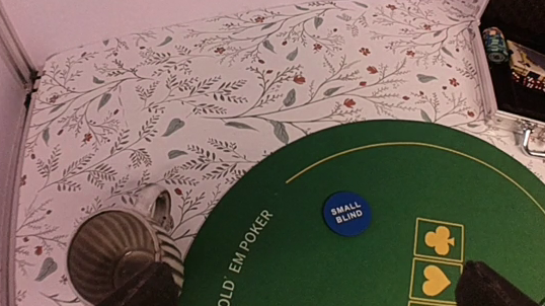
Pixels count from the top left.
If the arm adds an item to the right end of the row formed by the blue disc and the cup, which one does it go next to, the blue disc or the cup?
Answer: the blue disc
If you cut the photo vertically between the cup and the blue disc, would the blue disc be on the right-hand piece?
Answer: yes
